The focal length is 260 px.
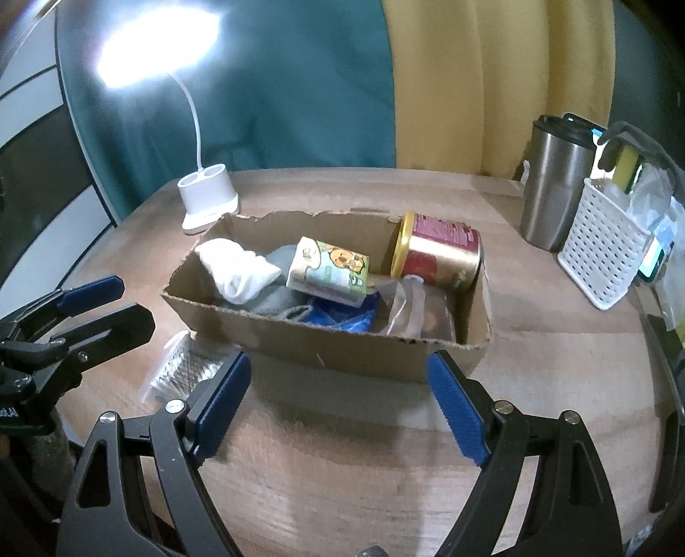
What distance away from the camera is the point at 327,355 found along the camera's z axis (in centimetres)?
17.9

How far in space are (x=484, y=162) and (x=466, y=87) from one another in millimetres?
154

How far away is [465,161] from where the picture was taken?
0.411 m

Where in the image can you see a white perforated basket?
[604,253]

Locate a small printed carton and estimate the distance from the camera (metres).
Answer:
[328,270], 0.209 metres

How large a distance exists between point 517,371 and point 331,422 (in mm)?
158

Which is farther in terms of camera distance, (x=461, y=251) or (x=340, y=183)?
(x=340, y=183)

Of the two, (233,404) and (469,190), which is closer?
(233,404)

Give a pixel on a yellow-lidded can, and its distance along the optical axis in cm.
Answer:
[441, 255], 17.6 cm

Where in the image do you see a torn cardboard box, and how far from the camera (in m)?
(343,347), 0.162 m

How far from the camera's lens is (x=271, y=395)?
19.2 cm

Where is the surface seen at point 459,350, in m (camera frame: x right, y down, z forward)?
(0.067, 0.039, 0.134)

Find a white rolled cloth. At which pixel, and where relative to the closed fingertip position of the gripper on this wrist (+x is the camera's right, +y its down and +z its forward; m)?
(236, 268), offset (-0.087, -0.047, 0.077)

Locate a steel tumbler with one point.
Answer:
(555, 184)

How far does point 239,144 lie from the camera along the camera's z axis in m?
0.488

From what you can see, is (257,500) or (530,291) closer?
(257,500)

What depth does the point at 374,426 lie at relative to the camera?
0.553 feet

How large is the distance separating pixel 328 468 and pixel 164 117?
0.717 metres

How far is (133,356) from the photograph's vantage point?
22.4 centimetres

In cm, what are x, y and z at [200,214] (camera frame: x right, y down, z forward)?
(-23.6, -11.1, 39.2)

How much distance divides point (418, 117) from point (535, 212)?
0.249 meters

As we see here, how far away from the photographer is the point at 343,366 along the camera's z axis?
190 mm

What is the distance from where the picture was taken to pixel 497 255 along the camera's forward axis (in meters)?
0.273
